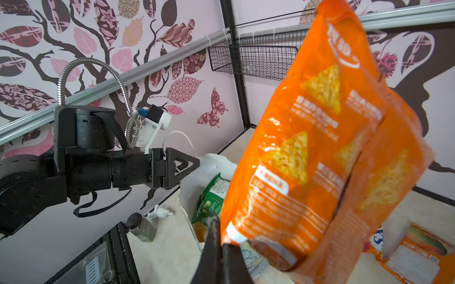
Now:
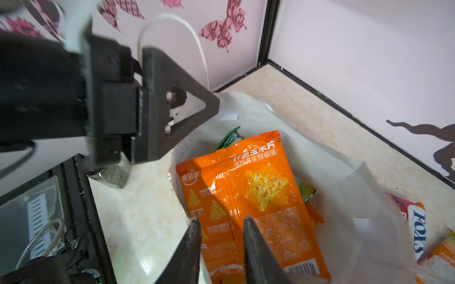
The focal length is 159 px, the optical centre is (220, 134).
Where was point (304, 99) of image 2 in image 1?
hidden
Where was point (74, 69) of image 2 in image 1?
[144, 159]
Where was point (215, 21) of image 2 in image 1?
[205, 113]
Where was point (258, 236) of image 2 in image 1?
on the gripper
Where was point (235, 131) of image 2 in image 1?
[218, 176]
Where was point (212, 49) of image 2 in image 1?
[207, 128]
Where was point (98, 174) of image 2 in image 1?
[137, 227]
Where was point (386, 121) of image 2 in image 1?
hidden
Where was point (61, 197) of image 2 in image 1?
[108, 256]
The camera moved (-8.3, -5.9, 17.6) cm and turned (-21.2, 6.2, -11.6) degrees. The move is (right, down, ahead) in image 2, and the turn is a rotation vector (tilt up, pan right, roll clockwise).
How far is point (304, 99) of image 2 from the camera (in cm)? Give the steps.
Same point in image 1: hidden, so can't triangulate
Estimated depth ≈ 54.1 cm
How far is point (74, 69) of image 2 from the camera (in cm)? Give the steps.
Same point in image 1: (144, 159)
Lens distortion: small
Without the rotation = (144, 159) rotated by (21.2, -6.2, 11.6) degrees = (121, 80)
Disparity in x = 121 − 74 = 47 px
Pixels from centre = 121 − 220 = -99 px
Depth = (focal length × move right − pixels from centre × move ahead) ÷ disparity = (159 × (-8.3) − (-99) × 17.6) ÷ 47 = (-1319.7 − (-1742.4)) ÷ 47 = 422.7 ÷ 47 = 9.0 cm
